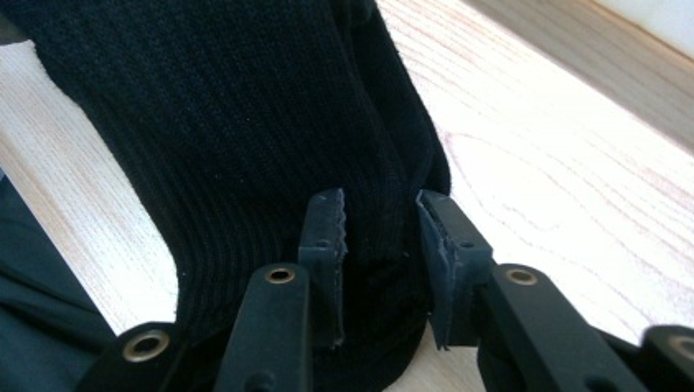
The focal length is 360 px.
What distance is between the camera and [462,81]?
125 millimetres

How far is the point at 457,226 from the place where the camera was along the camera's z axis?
0.256ft

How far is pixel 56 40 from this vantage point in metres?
0.07

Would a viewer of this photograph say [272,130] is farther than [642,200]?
No

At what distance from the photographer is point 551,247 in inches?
4.34

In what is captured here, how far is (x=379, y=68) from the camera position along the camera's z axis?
0.344 feet

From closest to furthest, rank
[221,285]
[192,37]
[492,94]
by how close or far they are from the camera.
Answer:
1. [192,37]
2. [221,285]
3. [492,94]

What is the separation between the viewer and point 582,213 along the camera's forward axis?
0.363 ft

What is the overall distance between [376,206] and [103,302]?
109mm

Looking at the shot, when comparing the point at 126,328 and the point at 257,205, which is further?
the point at 126,328

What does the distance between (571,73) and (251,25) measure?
105 mm

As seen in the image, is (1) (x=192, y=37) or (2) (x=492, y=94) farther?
(2) (x=492, y=94)

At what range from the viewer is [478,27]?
5.02 inches

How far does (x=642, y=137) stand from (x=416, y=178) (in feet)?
0.25

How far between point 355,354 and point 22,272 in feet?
0.74

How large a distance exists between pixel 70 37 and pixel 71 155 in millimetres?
100

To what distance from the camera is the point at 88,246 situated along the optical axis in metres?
0.14

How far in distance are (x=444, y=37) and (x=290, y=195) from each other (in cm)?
8.3

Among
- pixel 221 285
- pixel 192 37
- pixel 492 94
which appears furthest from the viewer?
pixel 492 94

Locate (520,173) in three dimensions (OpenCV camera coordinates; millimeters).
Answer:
(56, -7, 116)

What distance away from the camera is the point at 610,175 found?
0.11 m

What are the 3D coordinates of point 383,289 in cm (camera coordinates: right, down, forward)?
(0.9, 2.4, 9.1)

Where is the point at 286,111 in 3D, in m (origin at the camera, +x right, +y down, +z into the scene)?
(-0.015, -0.021, 0.087)
